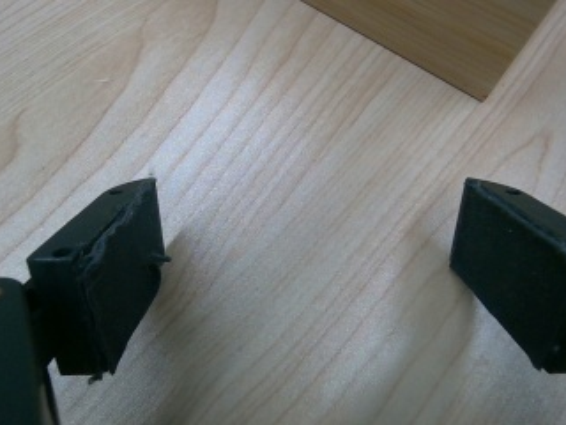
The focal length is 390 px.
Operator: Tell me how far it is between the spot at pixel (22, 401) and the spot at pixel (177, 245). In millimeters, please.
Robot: Roughly 60 mm.
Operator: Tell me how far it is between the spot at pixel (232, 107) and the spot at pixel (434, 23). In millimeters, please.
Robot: Roughly 66 mm.
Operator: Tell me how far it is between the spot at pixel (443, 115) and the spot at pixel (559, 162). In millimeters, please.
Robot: Roughly 36 mm.
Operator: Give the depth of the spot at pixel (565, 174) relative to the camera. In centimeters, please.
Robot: Its depth is about 11.2 cm.
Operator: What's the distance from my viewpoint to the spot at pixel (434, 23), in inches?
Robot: 4.5 in, roughly.
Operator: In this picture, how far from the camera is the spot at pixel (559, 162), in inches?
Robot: 4.5 in, roughly.
